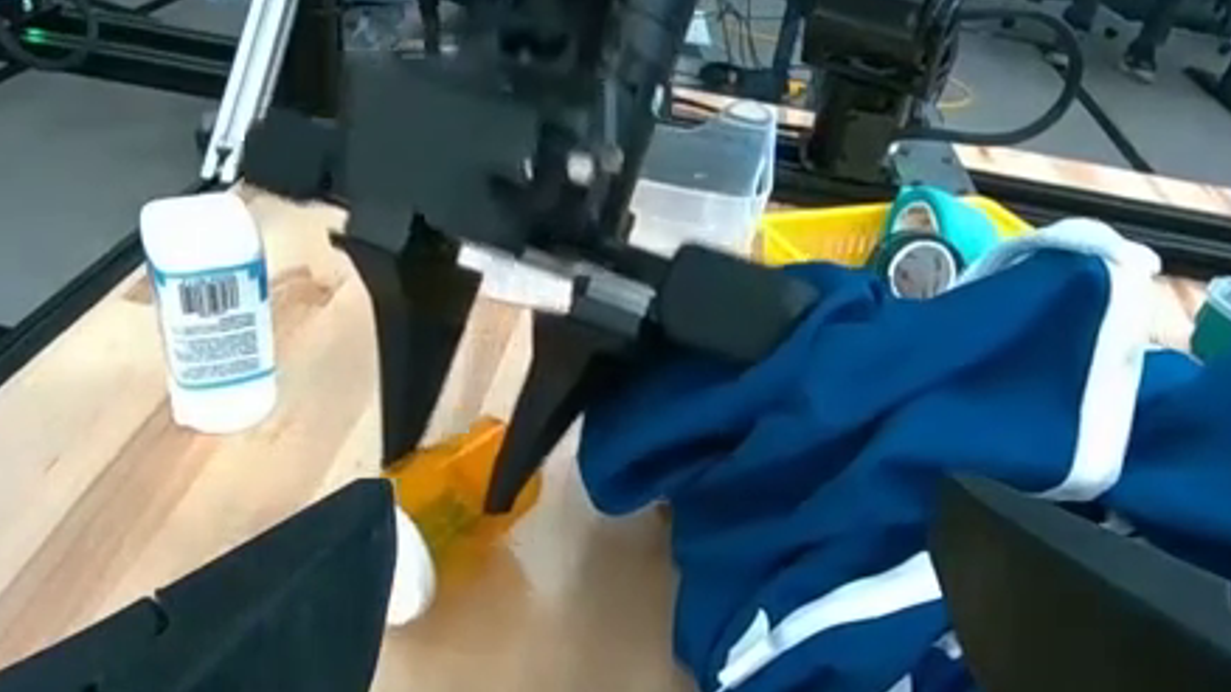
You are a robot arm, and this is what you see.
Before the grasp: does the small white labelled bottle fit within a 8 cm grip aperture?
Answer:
Yes
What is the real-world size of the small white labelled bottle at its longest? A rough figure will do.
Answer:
9 cm
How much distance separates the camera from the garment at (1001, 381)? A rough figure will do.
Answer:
21 cm
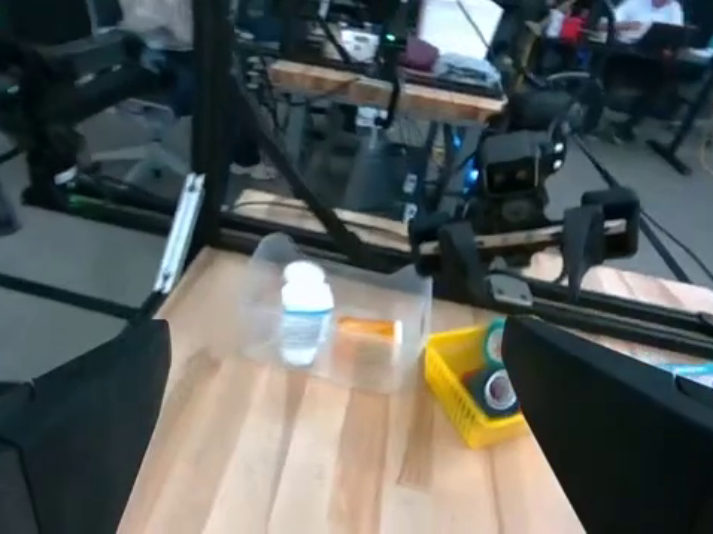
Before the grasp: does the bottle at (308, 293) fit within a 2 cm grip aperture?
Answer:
No
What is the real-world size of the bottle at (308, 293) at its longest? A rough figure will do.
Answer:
11 cm
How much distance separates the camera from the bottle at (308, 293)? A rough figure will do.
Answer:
48 cm
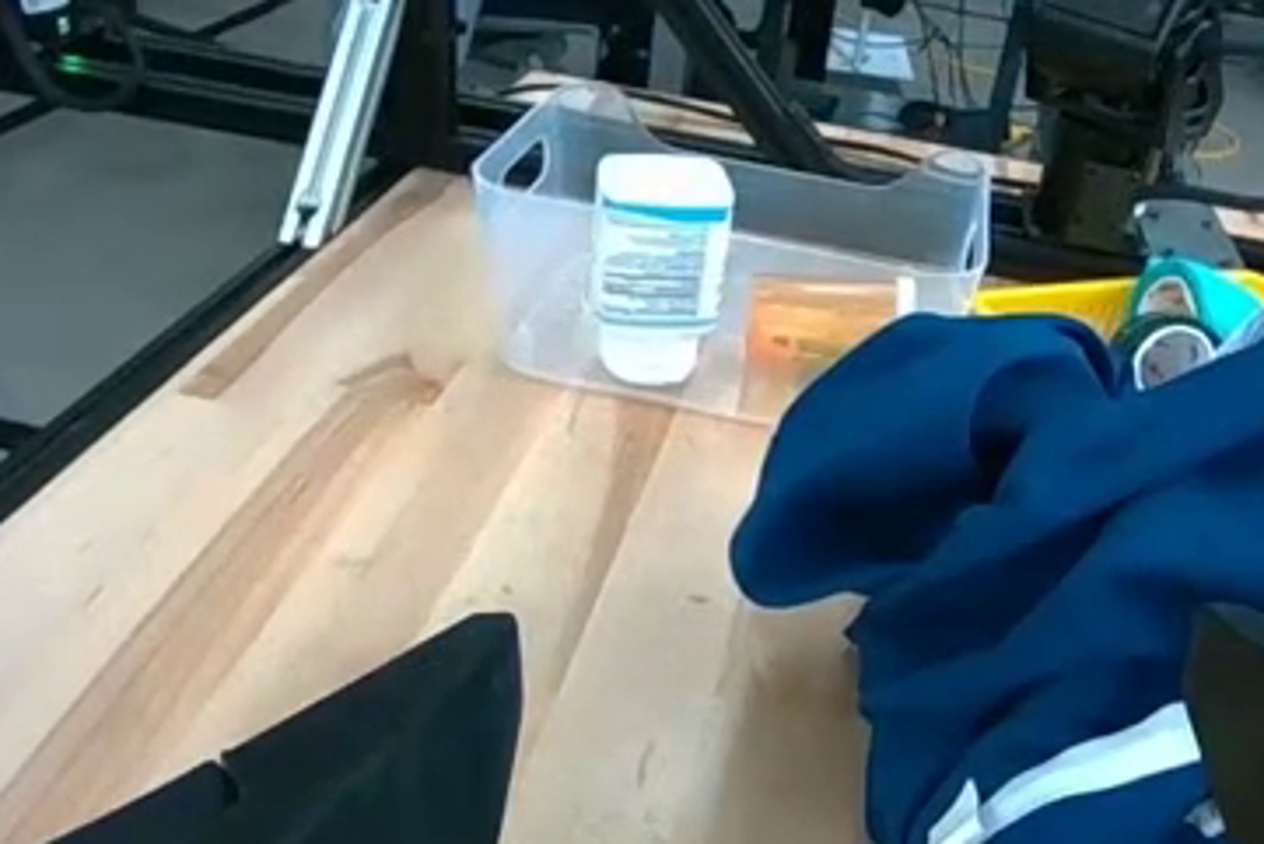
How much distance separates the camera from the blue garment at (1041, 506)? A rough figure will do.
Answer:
22 cm
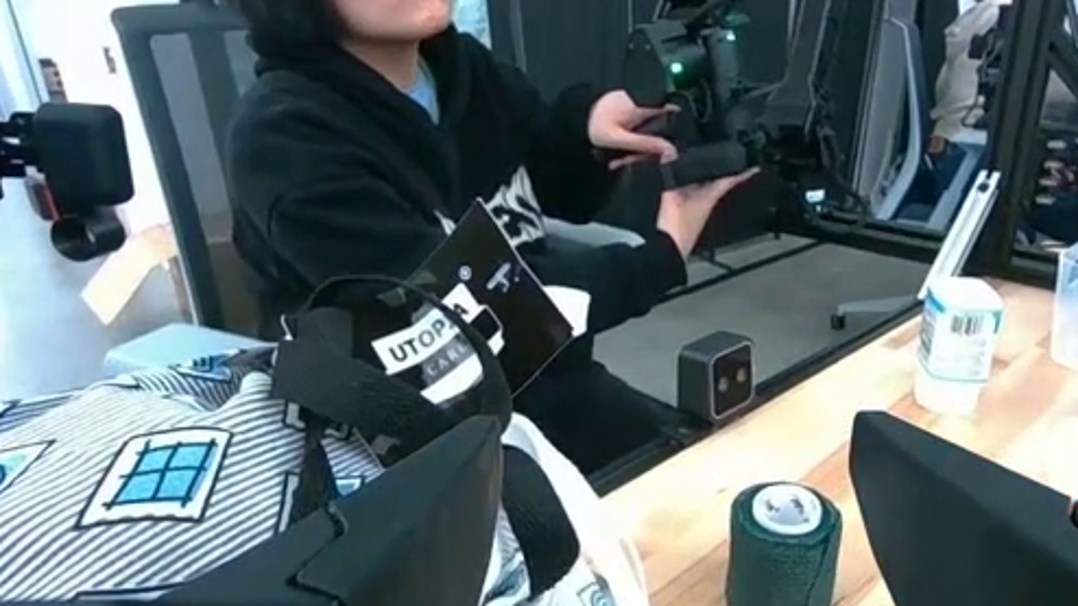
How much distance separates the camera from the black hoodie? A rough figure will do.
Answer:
50 cm
